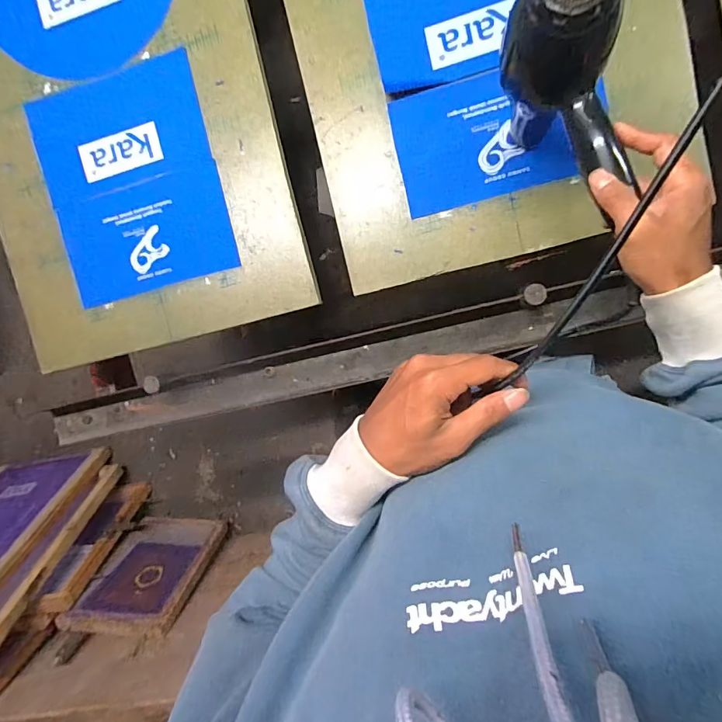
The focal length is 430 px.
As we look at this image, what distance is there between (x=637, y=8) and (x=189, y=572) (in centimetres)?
150.0

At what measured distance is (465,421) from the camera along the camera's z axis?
0.306m

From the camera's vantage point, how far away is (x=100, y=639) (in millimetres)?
1120

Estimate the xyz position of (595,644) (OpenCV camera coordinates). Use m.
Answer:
(0.091, 0.111, 0.169)

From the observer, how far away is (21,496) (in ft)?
4.565

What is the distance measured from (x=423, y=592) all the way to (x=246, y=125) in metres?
0.592

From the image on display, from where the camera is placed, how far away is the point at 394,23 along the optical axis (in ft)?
1.759

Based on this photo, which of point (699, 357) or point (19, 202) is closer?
point (699, 357)

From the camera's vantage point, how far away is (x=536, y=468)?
11.61 inches

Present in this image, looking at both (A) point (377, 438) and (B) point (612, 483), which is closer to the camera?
(B) point (612, 483)

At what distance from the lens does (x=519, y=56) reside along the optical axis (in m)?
0.353

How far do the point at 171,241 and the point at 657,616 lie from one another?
65.3 centimetres

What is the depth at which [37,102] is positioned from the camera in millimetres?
613

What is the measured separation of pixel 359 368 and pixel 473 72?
1.308 ft

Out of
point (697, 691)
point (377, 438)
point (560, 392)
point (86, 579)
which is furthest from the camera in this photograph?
point (86, 579)

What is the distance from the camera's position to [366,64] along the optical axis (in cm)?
54.7

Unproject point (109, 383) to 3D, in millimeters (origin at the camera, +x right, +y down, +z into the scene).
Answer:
(-440, 39, 758)

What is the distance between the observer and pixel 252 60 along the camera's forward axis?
0.569 metres

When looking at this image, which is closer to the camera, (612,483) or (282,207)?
(612,483)

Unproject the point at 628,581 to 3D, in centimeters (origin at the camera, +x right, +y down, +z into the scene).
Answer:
(11.6, 9.5, 18.8)

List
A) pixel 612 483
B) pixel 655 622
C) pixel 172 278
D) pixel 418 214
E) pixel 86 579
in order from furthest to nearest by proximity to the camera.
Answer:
1. pixel 86 579
2. pixel 172 278
3. pixel 418 214
4. pixel 612 483
5. pixel 655 622

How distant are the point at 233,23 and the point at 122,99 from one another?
7.35 inches

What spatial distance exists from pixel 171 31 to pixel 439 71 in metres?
0.363
